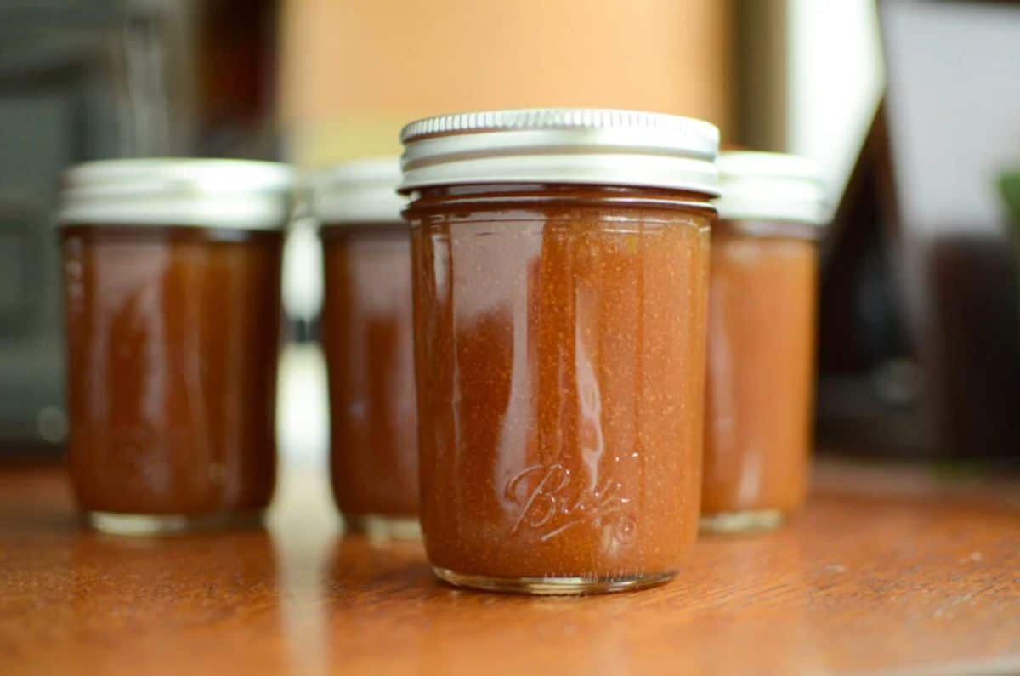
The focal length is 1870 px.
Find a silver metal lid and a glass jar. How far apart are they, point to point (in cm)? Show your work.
Silver metal lid: pixel (562, 148), depth ≈ 42.0 cm
Glass jar: pixel (561, 342), depth ≈ 42.1 cm
Offset across the image ≈ 4.4 cm
Depth offset = 42.1 - 42.0 = 0.1 cm
Straight-line distance = √(offset across the image² + depth offset²) = √(4.4² + 0.1²) = 4.4 cm
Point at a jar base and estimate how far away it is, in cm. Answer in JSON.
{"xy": [552, 583], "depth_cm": 42.3}
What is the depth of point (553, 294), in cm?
42.1
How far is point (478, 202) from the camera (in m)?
0.425
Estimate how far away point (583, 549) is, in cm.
42.2
